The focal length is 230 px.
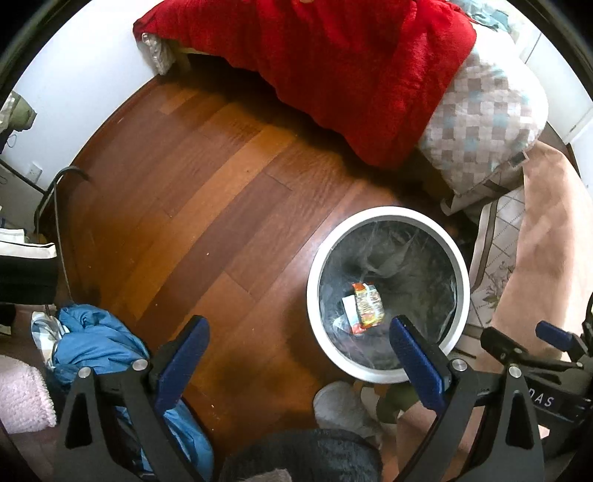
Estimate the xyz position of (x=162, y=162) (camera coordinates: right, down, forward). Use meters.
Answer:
(-0.486, -0.320, 0.671)

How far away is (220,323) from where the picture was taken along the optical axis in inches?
20.97

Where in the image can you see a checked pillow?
[481,118]

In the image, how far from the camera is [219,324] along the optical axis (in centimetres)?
53.3

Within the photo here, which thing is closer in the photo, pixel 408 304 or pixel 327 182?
pixel 408 304

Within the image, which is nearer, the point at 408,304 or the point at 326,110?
the point at 408,304

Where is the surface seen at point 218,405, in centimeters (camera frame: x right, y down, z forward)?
(-20.9, 40.7, 47.4)

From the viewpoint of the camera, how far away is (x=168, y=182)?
0.646m

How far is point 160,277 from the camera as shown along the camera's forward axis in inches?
22.28

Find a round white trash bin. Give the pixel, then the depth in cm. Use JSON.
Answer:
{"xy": [314, 285], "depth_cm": 28.3}

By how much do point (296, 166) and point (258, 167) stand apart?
0.114 meters

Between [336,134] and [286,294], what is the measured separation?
529mm

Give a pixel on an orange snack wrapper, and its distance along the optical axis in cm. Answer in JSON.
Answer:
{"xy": [367, 303], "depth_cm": 47.9}

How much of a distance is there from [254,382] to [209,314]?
0.683 ft

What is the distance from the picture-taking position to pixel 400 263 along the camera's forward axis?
0.415 meters

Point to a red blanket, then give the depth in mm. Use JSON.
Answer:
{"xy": [333, 66], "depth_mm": 382}

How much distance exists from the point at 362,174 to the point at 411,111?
0.279 metres

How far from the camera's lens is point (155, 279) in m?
0.565

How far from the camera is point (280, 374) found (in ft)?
1.634

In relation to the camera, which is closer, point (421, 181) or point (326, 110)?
point (326, 110)

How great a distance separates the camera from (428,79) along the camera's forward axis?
278 mm
